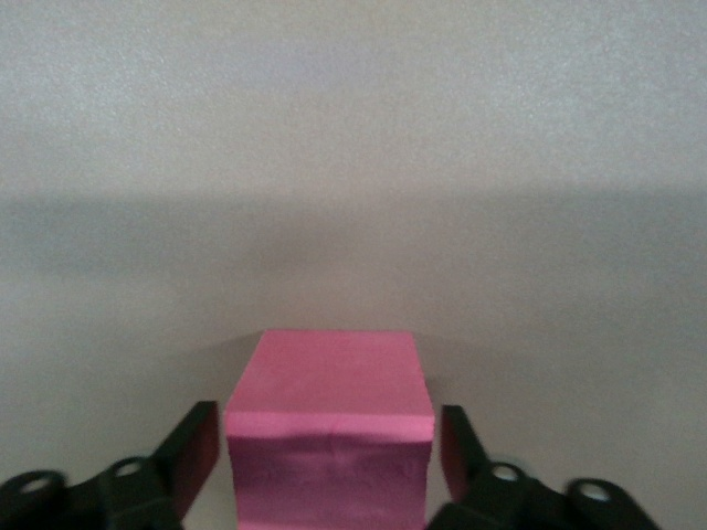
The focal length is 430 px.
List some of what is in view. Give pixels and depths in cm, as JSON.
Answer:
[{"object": "deep pink block", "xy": [329, 431], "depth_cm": 11.8}]

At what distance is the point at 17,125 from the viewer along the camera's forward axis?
0.155 meters

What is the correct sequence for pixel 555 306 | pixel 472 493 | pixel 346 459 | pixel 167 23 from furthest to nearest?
pixel 555 306
pixel 167 23
pixel 346 459
pixel 472 493

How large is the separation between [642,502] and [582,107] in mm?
177

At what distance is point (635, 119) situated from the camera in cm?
15.1

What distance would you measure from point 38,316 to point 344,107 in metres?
0.150

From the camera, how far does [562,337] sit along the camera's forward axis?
17.3 centimetres

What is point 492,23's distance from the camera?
0.143 metres

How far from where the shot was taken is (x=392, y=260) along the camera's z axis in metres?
0.166

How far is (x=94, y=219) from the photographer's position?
0.163 metres

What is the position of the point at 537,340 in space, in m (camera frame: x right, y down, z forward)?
(0.073, 0.029, 0.174)

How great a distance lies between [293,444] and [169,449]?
0.114 ft

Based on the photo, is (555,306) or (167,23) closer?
(167,23)

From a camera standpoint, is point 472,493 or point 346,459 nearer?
point 472,493

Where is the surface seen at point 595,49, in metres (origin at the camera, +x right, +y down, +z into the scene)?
(0.081, -0.075, 0.145)

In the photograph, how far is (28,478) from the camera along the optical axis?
99mm

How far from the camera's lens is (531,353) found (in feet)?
0.575

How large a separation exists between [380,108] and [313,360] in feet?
0.299
